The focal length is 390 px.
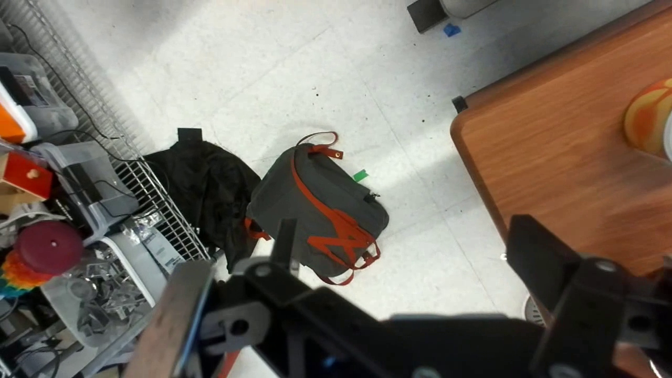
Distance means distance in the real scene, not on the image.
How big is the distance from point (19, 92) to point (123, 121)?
289 millimetres

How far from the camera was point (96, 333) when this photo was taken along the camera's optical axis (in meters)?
1.22

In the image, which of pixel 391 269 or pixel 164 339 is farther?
pixel 391 269

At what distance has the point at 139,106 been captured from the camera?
124.2 cm

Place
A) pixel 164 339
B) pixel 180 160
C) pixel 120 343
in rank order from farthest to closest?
pixel 180 160
pixel 120 343
pixel 164 339

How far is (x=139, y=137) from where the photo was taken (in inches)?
50.20

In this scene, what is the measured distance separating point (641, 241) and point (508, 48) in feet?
2.52

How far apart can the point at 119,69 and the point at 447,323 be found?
1.39 metres

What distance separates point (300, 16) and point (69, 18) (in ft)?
2.46

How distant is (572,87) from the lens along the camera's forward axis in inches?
12.63

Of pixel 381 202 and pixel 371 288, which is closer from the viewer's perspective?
pixel 381 202

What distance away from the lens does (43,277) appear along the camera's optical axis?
1016 millimetres

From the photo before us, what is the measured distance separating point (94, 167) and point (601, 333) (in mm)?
1296

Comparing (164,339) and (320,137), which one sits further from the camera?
(320,137)

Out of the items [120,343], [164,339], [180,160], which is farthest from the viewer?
[180,160]

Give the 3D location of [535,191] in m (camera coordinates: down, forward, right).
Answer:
(0.002, 0.350, 0.182)

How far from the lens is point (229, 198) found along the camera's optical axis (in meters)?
1.22

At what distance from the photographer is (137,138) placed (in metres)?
1.28

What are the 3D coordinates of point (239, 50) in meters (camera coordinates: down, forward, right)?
(-0.405, 1.119, -0.280)

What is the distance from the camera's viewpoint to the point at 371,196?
114.8 centimetres

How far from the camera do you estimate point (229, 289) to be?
11.4 centimetres

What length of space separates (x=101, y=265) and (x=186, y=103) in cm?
54.5

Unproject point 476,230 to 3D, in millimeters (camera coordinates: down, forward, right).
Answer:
(119, 1120, 410)
